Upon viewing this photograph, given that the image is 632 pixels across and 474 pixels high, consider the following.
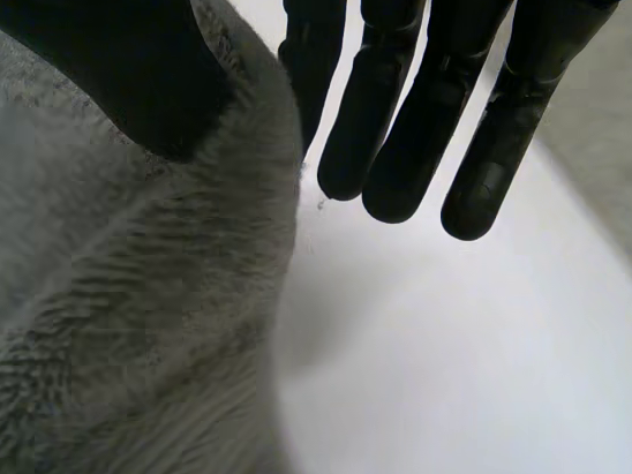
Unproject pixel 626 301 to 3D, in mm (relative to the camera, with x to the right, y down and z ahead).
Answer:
(343, 71, 490)

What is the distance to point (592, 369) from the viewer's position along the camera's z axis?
42.3 cm

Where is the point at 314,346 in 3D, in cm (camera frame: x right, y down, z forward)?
(-0.1, 7.9, 33.1)

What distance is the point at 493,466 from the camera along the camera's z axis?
1.123ft

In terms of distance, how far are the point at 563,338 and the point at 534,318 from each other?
0.114 ft

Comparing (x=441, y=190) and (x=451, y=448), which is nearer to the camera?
(x=451, y=448)

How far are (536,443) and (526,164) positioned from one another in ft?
1.029

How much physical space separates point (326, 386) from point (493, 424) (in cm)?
14.5

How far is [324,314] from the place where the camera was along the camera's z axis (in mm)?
345

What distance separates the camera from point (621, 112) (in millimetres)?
521

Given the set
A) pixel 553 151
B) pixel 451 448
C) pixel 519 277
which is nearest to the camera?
pixel 451 448

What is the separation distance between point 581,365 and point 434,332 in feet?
0.538

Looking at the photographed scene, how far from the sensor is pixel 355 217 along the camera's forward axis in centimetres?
39.3

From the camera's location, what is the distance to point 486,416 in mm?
359

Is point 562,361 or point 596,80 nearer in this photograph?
point 562,361

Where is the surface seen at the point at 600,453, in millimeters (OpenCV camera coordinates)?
(244, 186, 383)

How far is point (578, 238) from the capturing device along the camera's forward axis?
20.06 inches

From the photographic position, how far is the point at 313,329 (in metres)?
0.336

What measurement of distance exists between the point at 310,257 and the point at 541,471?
250mm

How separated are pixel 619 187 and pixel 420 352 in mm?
367

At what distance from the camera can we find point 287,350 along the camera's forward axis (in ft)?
1.055

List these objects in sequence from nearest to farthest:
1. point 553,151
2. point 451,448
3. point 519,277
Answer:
point 451,448
point 519,277
point 553,151
